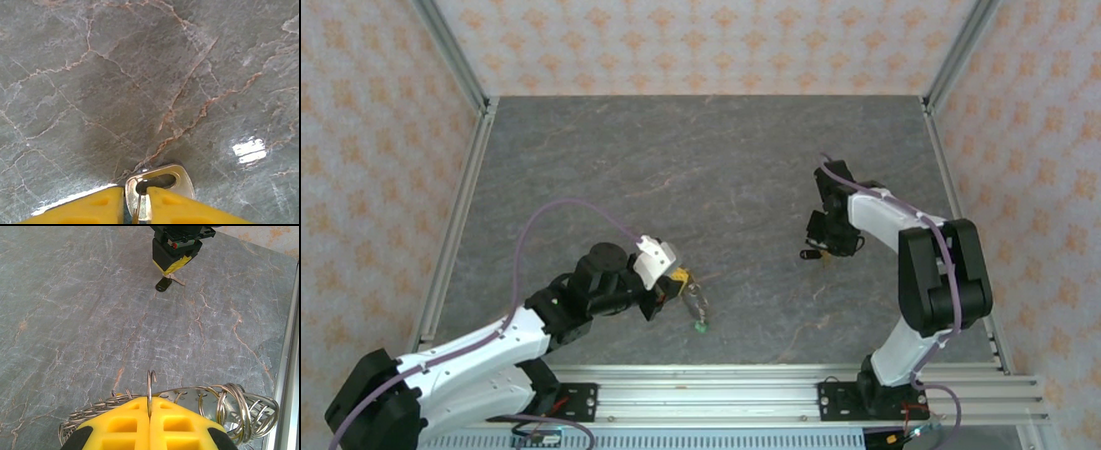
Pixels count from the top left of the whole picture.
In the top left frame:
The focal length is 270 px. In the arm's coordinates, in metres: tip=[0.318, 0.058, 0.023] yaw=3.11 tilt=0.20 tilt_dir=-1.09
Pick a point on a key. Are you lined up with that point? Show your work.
Key: at (161, 181)
Where the gripper would land: (137, 187)
Offset right in the image ≈ 0.009 m
Offset up in the image ≈ 0.002 m
Image right, in the arm's axes = (cos(yaw), sin(yaw)) = (cos(3.11), sin(3.11)) = (-1.000, 0.032)
Image up, in the arm's axes = (-sin(yaw), cos(yaw)) = (-0.032, -1.000)
Move = offset right * image right + offset up * image up = 0.009 * (-1.000, 0.032) + 0.002 * (-0.032, -1.000) = (-0.009, -0.002) m
New position = tip + move = (0.318, 0.058) + (-0.009, -0.002) = (0.309, 0.056) m
Distance to move = sqrt((-0.009)^2 + (-0.002)^2) = 0.009 m
Lined up (within 0.02 m)? 0.009 < 0.02, so yes
